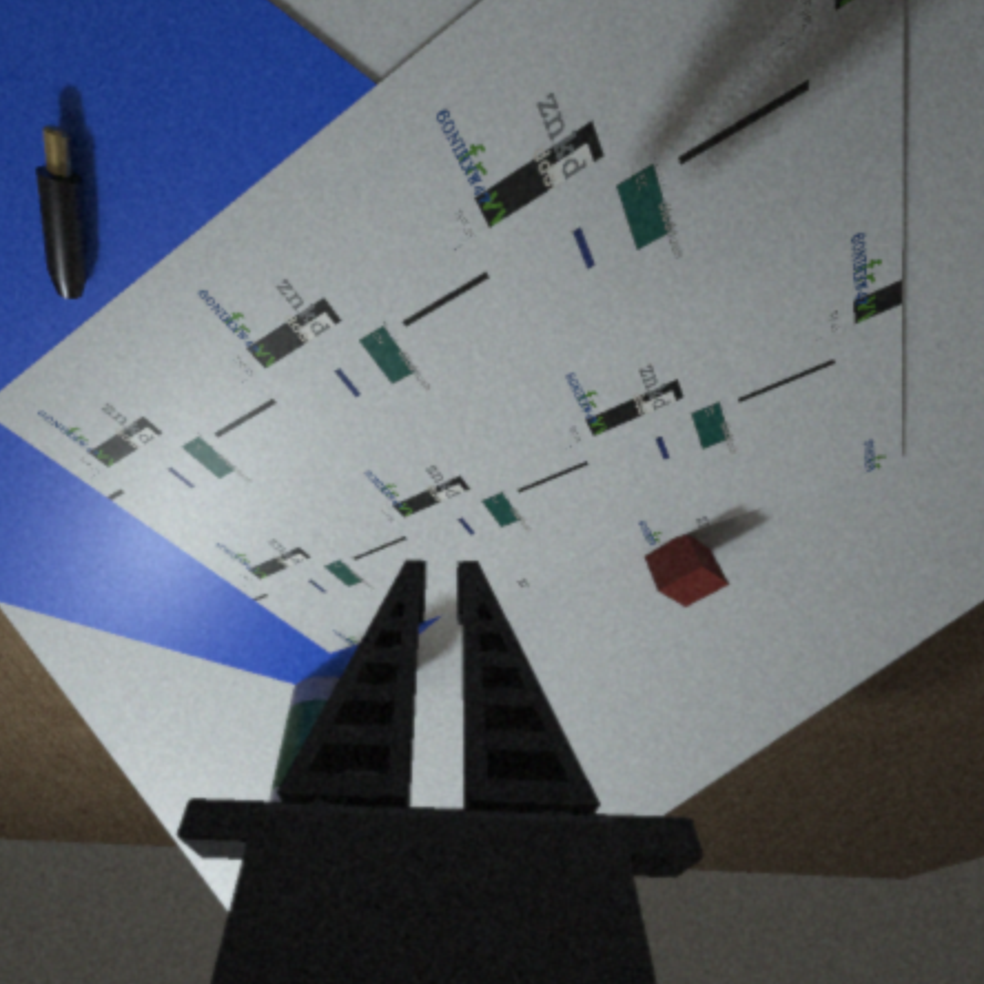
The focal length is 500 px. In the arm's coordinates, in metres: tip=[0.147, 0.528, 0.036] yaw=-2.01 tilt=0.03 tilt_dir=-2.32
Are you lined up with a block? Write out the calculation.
Block: pixel (685, 570)
Spot straight below the gripper: (440, 410)
Offset right in the image ~ 0.110 m
Offset up in the image ~ -0.074 m
Image right, in the arm's axes = (cos(yaw), sin(yaw)) = (cos(-2.01), sin(-2.01)) = (-0.425, -0.905)
Image up, in the arm's axes = (-sin(yaw), cos(yaw)) = (0.905, -0.425)
Move = offset right * image right + offset up * image up = 0.110 * (-0.425, -0.905) + (-0.074) * (0.905, -0.425) = (-0.114, -0.068) m
New position = tip + move = (0.147, 0.528) + (-0.114, -0.068) = (0.033, 0.460) m
Length of the move = sqrt((-0.114)**2 + (-0.068)**2) = 0.133 m
Lined up (within 0.02 m)? 0.133 >= 0.02, so no
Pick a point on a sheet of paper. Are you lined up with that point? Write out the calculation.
Sheet of paper: pixel (539, 269)
Spot straight below the gripper: (440, 410)
Offset right in the image ~ 0.030 m
Offset up in the image ~ 0.053 m
Image right, in the arm's axes = (cos(yaw), sin(yaw)) = (cos(-2.01), sin(-2.01)) = (-0.425, -0.905)
Image up, in the arm's axes = (-sin(yaw), cos(yaw)) = (0.905, -0.425)
Move = offset right * image right + offset up * image up = 0.030 * (-0.425, -0.905) + 0.053 * (0.905, -0.425) = (0.035, -0.050) m
New position = tip + move = (0.147, 0.528) + (0.035, -0.050) = (0.182, 0.478) m
Length of the move = sqrt(0.035**2 + (-0.050)**2) = 0.061 m
Lined up (within 0.02 m)? 0.061 >= 0.02, so no
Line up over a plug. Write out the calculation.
Plug: pixel (63, 216)
Spot straight below the gripper: (440, 410)
Offset right in the image ~ -0.104 m
Offset up in the image ~ 0.071 m
Image right, in the arm's axes = (cos(yaw), sin(yaw)) = (cos(-2.01), sin(-2.01)) = (-0.425, -0.905)
Image up, in the arm's axes = (-sin(yaw), cos(yaw)) = (0.905, -0.425)
Move = offset right * image right + offset up * image up = -0.104 * (-0.425, -0.905) + 0.071 * (0.905, -0.425) = (0.108, 0.064) m
New position = tip + move = (0.147, 0.528) + (0.108, 0.064) = (0.255, 0.592) m
Length of the move = sqrt(0.108**2 + 0.064**2) = 0.126 m
Lined up to begin with (within 0.02 m)? 0.126 >= 0.02, so no
